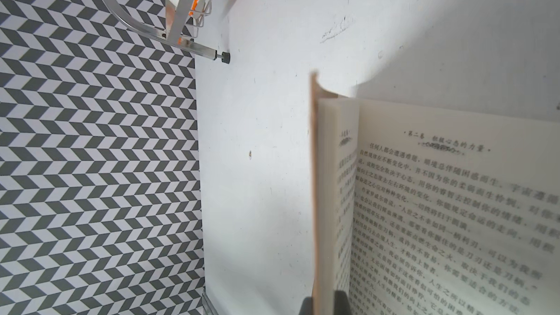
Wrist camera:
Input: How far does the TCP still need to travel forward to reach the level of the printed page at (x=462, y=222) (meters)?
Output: 0.032m in the pointing direction.
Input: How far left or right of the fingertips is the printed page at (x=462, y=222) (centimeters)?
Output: 8.3cm to the right to line up with the printed page at (x=462, y=222).
